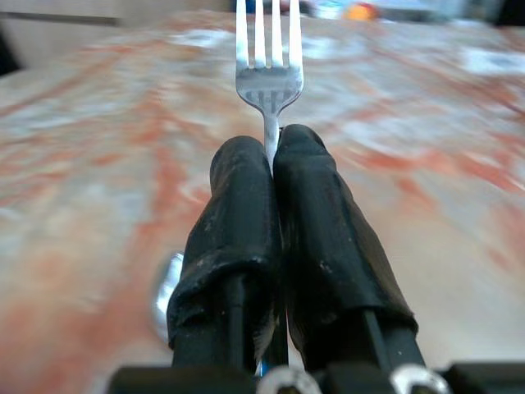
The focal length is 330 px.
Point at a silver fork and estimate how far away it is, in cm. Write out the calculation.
Position in the image: (268, 86)
Edges: (236, 86), (303, 86)
Span in the image = 303 - 236 = 67 px
Physical span: about 2.2 cm
Depth = focal length * physical span / span in the image = 330 * 2.2 / 67 = 10.8 cm
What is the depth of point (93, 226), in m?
0.26
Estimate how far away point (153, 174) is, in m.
0.30
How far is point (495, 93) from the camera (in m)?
0.39
